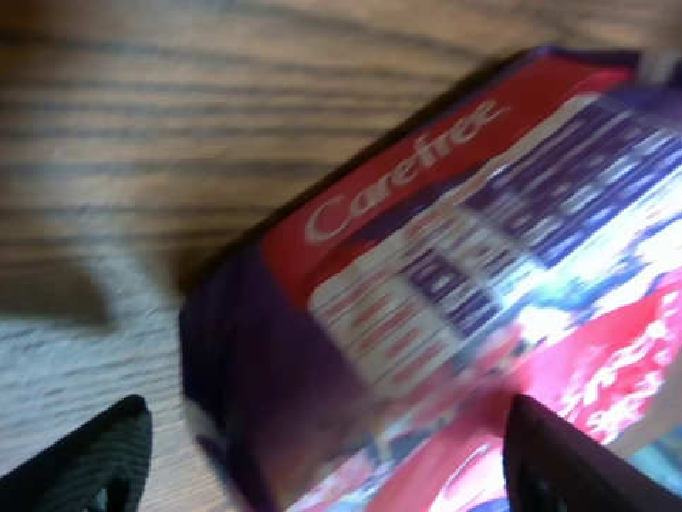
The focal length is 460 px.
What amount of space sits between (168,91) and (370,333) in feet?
0.186

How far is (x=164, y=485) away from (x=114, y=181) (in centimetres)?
10.1

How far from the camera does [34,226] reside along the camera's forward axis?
82 mm

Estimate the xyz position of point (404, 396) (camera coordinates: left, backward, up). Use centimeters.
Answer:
(-1.0, -7.4, -2.2)

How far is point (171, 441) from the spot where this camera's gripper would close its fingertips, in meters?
0.059

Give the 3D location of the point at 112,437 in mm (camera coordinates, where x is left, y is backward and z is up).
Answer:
(39, -77, -31)

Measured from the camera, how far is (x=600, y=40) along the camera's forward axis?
14.0 cm

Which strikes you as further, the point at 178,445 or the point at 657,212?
the point at 178,445

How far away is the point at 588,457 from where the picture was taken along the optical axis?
0.228 ft

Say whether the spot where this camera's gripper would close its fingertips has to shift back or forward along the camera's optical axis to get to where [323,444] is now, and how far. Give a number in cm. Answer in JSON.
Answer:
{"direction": "back", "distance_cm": 2.3}

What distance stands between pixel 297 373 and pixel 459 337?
0.028 meters

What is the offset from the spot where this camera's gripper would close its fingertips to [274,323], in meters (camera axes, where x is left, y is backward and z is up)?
(0.007, 0.009, 0.021)

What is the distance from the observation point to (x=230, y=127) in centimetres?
9.2

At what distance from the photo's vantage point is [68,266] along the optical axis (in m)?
0.089

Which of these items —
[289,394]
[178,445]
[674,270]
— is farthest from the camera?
[178,445]

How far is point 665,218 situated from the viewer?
0.088 m

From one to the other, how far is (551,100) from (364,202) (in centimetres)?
4.6

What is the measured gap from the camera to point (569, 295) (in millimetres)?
83

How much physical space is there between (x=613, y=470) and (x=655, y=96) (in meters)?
0.073

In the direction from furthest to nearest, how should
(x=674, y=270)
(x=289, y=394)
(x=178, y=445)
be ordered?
(x=178, y=445), (x=674, y=270), (x=289, y=394)

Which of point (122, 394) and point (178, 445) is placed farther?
point (178, 445)

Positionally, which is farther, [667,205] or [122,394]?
[122,394]

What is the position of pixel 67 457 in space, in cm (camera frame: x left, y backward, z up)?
(4.0, -6.5, -3.0)

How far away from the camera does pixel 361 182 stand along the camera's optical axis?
4.15 inches

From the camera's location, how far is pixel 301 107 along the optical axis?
9.9 centimetres

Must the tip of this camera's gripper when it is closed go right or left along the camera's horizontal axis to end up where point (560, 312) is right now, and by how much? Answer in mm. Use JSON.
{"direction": "right", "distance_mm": 44}
